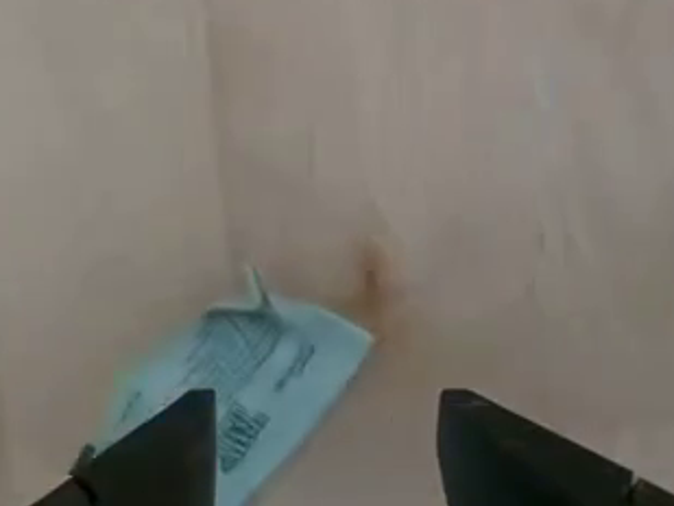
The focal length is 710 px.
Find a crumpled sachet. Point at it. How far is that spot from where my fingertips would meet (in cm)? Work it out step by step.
Where the fingertips would meet: pixel (326, 417), depth ~ 10.9 cm
Crumpled sachet: pixel (234, 384), depth ~ 13.8 cm
Forward = object depth - fingertip depth = 13.8 - 10.9 = 2.9 cm
Right of the fingertips ~ -1.5 cm
Down from the fingertips ~ -0.1 cm
Total distance = sqrt(forward**2 + right**2 + down**2) = sqrt(2.9**2 + (-1.5)**2 + (-0.1)**2) = 3.3 cm
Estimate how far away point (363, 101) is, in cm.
13.6
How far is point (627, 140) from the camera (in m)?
0.134
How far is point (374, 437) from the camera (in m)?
0.137
